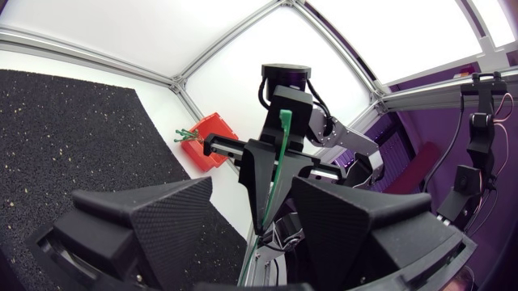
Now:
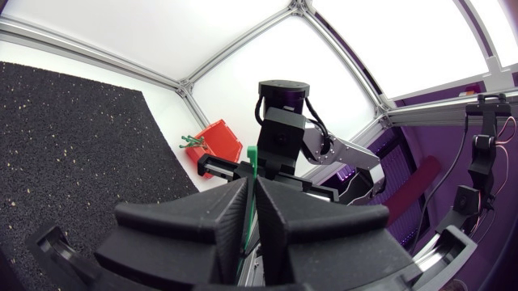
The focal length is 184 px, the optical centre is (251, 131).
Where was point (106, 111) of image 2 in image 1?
[100, 110]
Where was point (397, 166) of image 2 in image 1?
[396, 153]
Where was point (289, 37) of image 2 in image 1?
[280, 28]
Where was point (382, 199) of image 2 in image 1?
[382, 186]
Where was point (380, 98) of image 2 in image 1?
[375, 84]
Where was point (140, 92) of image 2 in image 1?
[133, 90]
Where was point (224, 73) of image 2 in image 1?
[217, 66]
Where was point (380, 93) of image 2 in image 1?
[374, 79]
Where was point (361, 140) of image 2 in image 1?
[358, 126]
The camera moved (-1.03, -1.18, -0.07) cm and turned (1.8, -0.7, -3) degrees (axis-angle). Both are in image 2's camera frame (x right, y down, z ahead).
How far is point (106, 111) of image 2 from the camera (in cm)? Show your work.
In image 1: (100, 110)
Lens distortion: too large to triangulate
Estimated depth ≈ 31.4 cm
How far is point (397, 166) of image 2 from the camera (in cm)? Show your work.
In image 1: (396, 153)
Lens distortion: too large to triangulate
Estimated depth ≈ 220.9 cm
